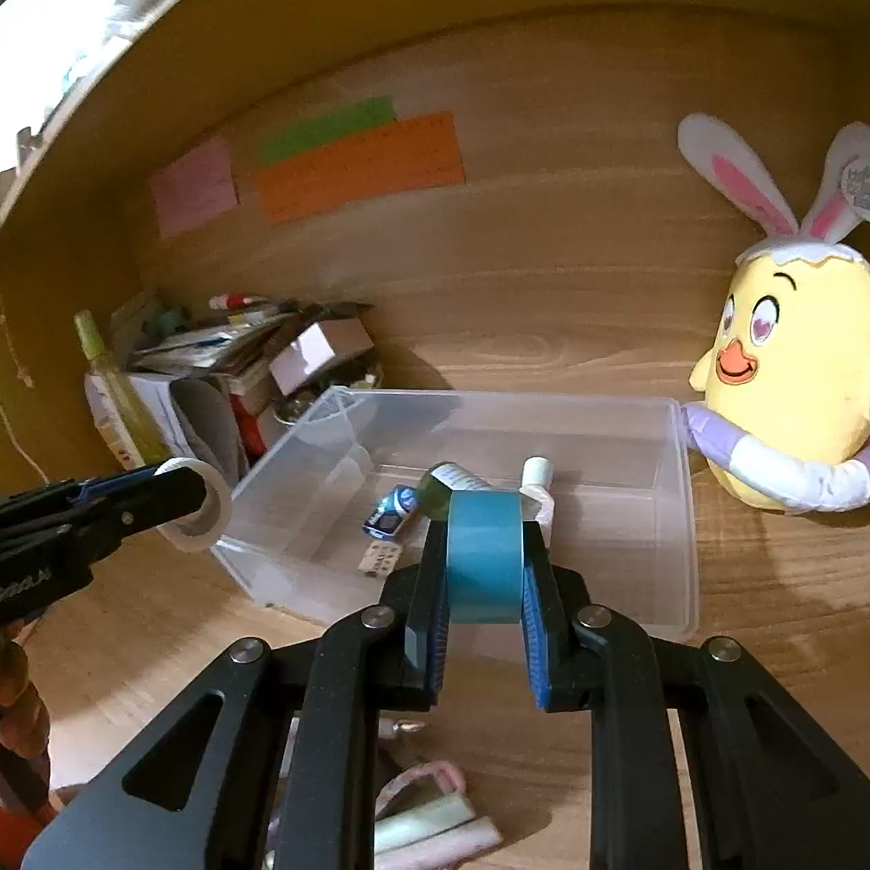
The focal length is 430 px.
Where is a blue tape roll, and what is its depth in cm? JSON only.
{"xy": [484, 522], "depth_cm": 10.7}
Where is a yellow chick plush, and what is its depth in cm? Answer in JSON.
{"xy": [799, 363], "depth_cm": 18.0}
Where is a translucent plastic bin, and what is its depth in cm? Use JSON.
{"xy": [292, 544], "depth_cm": 27.7}
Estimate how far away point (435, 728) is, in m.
0.178
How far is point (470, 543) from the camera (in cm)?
10.2
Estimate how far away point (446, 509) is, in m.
0.263
